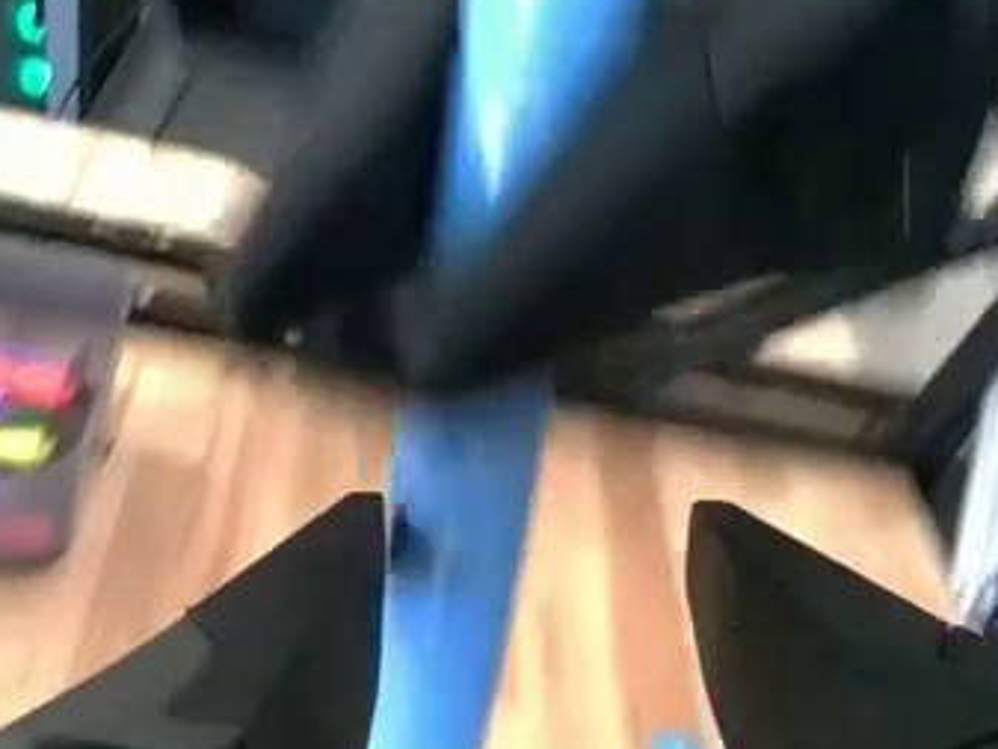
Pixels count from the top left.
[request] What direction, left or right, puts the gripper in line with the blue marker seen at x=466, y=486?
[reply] Left.
